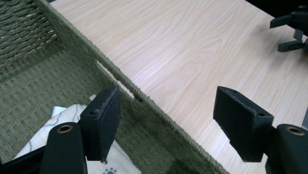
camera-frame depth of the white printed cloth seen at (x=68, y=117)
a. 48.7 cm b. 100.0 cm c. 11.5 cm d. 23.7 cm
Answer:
d.
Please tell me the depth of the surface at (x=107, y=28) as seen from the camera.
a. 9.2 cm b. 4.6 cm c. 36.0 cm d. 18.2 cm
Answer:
c.
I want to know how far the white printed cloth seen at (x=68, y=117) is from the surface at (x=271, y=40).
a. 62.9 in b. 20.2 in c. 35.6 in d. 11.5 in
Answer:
b.
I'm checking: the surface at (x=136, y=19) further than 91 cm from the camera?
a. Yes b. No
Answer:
b.
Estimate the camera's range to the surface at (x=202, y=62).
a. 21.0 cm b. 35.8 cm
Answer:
b.
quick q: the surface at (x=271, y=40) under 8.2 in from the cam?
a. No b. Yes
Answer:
a.
